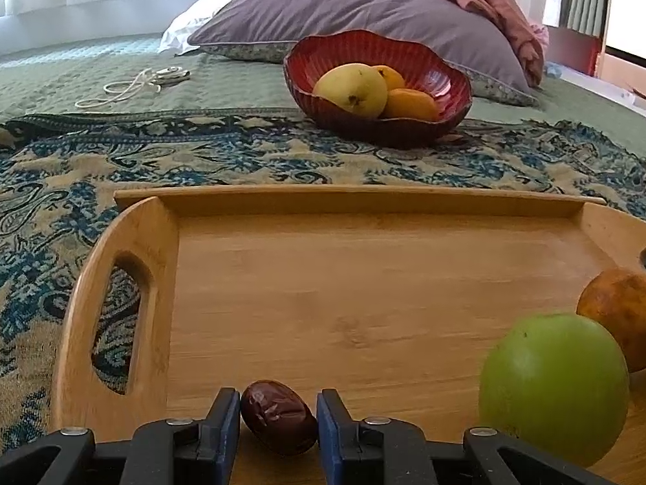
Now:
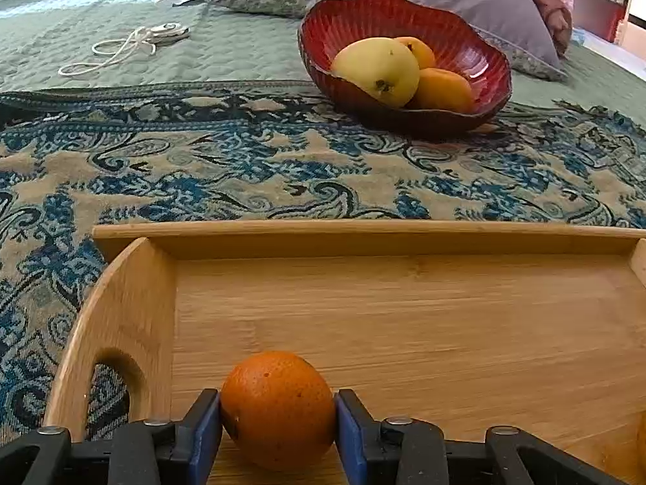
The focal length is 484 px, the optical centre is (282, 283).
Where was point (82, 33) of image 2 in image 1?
[92, 78]
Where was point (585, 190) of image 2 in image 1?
[540, 178]
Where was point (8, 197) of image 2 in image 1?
[38, 186]
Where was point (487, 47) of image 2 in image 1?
[450, 69]
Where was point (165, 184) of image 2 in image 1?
[171, 174]
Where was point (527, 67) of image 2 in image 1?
[500, 95]
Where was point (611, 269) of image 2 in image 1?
[558, 228]
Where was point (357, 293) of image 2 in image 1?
[327, 235]
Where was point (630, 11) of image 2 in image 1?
[606, 43]
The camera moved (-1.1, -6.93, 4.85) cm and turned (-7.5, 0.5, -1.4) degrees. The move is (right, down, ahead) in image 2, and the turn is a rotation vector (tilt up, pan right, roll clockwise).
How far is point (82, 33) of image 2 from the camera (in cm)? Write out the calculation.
In image 1: (92, 78)
Lens distortion: too large to triangulate
Depth by eye ≈ 66.9 cm
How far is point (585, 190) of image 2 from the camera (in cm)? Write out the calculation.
In image 1: (540, 178)
Lens distortion: too large to triangulate
Depth by eye ≈ 35.7 cm
